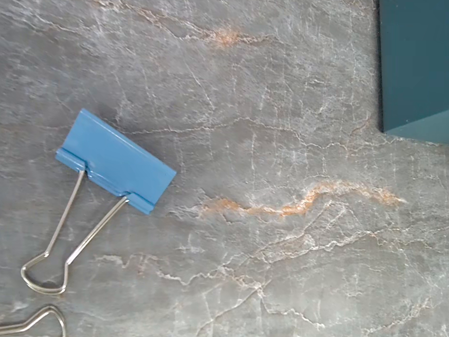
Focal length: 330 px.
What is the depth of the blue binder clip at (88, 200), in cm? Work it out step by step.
Actual span ~ 8.0 cm
Endpoints: (31, 288), (129, 140)
Span in the image = sqrt((129 - 31)**2 + (288 - 140)**2) = 178 px
Distance = focal length * actual span / span in the image = 330 * 8.0 / 178 = 14.8 cm
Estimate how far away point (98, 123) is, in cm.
15.4
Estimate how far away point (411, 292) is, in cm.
27.0
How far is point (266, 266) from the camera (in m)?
0.210
